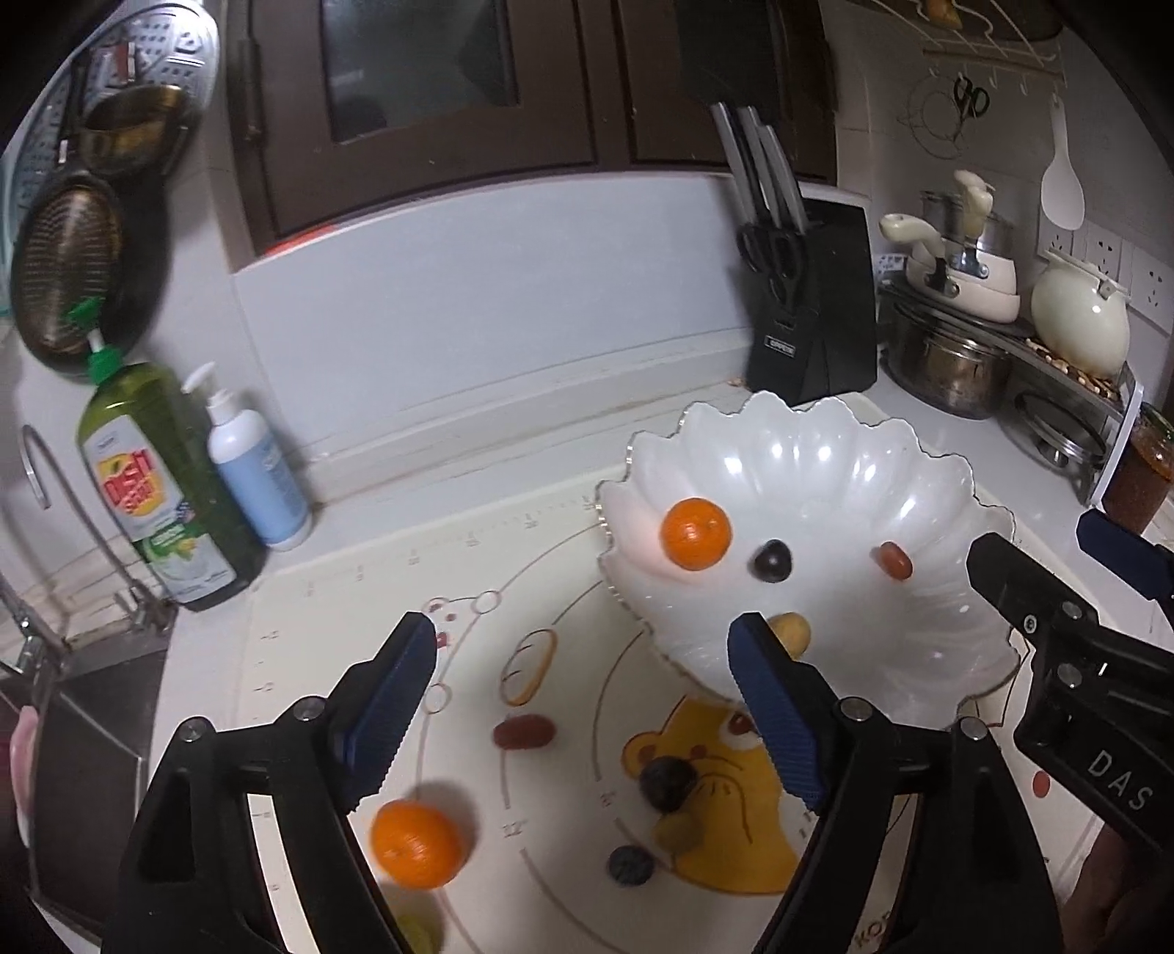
What's the minimum gripper opening that fits around the big orange at column 695, row 528?
=> About 4.6 cm, judging by the image.
Please tell me the depth of the big orange at column 695, row 528 as seen from the camera.
=> Around 27.5 cm.
